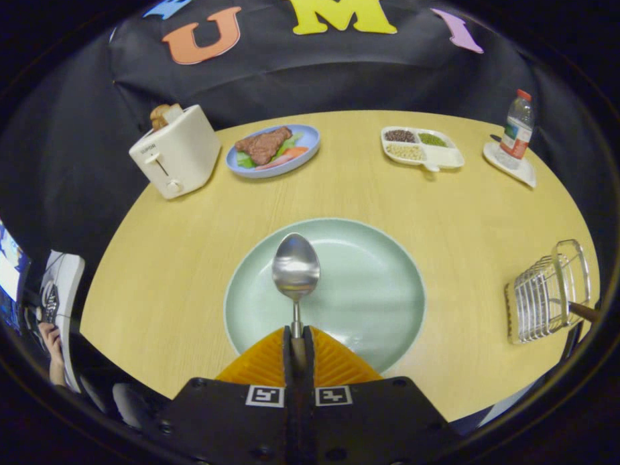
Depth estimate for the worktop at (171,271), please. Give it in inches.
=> 11in
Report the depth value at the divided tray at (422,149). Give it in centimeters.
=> 35cm
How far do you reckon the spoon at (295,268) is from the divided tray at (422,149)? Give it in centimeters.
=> 37cm
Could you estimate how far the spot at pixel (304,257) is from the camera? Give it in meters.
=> 0.17m
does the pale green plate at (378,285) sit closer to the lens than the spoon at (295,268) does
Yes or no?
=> No
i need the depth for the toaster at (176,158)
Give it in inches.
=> 12in
